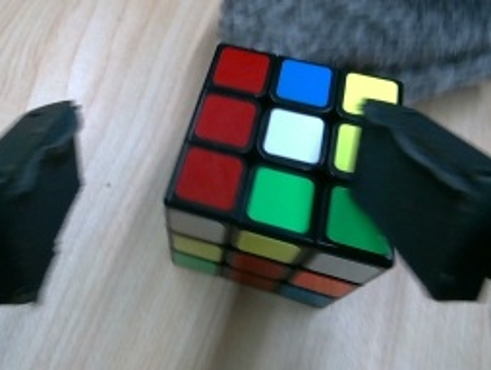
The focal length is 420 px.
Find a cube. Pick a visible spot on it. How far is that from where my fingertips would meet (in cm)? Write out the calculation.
Where the fingertips would meet: pixel (225, 163), depth ≈ 11.2 cm
Cube: pixel (281, 169), depth ≈ 10.3 cm
Forward = object depth − fingertip depth = 10.3 − 11.2 = -0.9 cm
Right of the fingertips ≈ 1.3 cm
Down from the fingertips ≈ 0.1 cm
Distance = √(forward² + right² + down²) = √((-0.9)² + 1.3² + 0.1²) = 1.6 cm
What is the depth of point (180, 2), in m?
0.218
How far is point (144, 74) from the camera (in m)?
0.194
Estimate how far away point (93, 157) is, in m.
0.171
